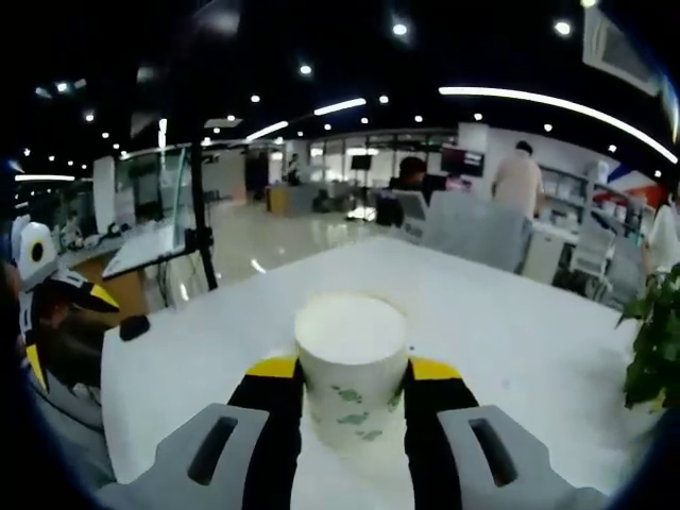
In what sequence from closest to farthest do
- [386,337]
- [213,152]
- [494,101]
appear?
[386,337]
[494,101]
[213,152]

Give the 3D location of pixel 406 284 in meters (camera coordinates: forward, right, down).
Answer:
(0.651, 0.166, 0.076)

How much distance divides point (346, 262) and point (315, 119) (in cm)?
565.7

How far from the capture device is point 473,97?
2.85 m

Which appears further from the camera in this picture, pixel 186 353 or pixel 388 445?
pixel 186 353

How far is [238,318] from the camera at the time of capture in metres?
0.46

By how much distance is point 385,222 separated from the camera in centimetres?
443.1

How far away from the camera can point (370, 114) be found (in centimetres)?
480.9

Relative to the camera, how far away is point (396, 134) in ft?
16.45

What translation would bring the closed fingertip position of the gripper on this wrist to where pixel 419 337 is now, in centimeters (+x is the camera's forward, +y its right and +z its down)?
(30.2, 13.1, 10.7)

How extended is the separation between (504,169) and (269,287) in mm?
2119

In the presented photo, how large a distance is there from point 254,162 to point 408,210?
15.832 ft

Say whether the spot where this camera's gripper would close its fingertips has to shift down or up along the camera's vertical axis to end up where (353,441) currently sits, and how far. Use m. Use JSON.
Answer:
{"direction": "down", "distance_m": 0.049}

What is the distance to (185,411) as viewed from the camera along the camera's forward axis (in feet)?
0.70

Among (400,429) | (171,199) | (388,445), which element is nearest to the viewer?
(388,445)

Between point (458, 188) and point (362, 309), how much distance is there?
2.96 m

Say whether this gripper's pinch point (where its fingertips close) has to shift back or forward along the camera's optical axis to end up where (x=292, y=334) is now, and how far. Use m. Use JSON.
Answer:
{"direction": "forward", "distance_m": 0.303}

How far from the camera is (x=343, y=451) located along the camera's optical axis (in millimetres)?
102

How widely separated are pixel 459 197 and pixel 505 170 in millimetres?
1264

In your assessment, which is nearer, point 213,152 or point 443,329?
point 443,329

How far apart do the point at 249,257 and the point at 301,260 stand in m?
2.49

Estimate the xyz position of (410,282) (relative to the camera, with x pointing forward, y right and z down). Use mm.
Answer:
(663, 183, 71)

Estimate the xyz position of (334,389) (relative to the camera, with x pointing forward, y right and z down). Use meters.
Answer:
(0.081, -0.007, 0.054)

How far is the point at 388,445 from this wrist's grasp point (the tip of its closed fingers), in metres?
0.21

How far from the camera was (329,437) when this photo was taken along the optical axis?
0.10 metres

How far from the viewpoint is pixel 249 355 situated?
35.9cm
